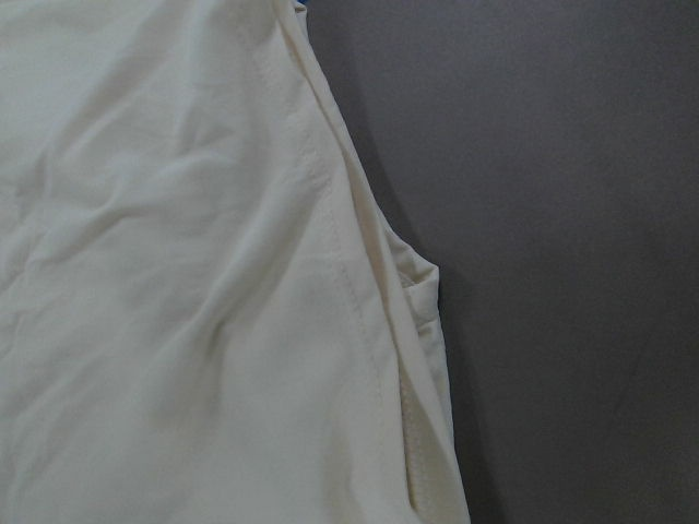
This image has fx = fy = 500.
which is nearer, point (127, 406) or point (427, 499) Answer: point (427, 499)
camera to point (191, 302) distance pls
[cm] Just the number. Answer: 24.6
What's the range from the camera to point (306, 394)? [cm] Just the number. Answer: 22.7
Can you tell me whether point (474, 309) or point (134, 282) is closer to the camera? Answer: point (474, 309)
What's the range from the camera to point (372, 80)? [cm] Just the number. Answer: 24.4
